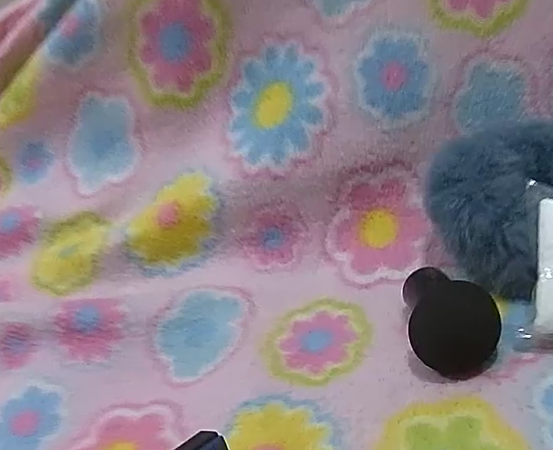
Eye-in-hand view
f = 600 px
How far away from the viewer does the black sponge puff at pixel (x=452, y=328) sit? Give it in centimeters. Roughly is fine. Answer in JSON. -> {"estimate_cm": 23}
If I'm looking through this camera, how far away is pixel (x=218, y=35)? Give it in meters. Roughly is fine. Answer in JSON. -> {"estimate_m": 0.34}
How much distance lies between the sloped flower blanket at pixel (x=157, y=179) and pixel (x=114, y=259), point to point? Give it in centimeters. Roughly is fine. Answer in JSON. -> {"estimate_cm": 5}
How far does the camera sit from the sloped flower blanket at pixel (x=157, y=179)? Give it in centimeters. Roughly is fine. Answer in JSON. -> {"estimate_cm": 35}
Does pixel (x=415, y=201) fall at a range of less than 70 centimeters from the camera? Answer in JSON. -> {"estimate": true}
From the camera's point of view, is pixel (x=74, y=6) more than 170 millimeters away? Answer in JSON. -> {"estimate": true}
